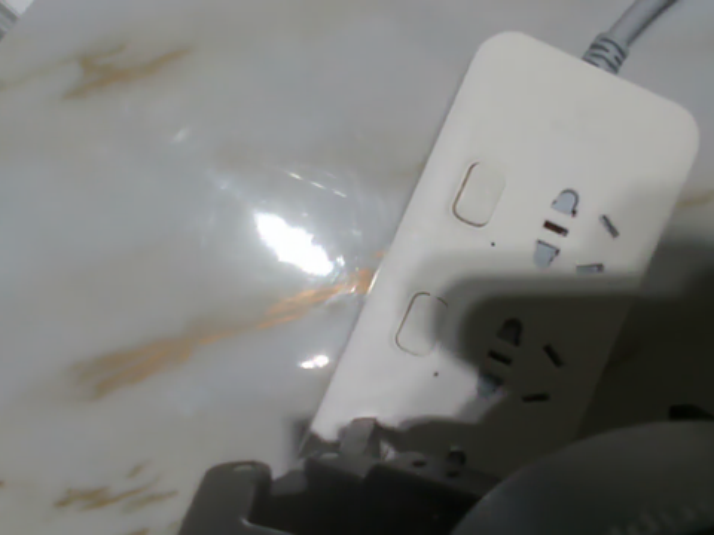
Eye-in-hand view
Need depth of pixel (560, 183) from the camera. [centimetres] ~19.5 cm
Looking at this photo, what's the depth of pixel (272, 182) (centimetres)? ~22.5 cm
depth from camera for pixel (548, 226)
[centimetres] ~19.5 cm
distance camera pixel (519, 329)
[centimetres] ~19.5 cm
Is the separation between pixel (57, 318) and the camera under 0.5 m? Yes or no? Yes
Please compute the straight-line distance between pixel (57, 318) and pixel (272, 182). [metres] ~0.082 m
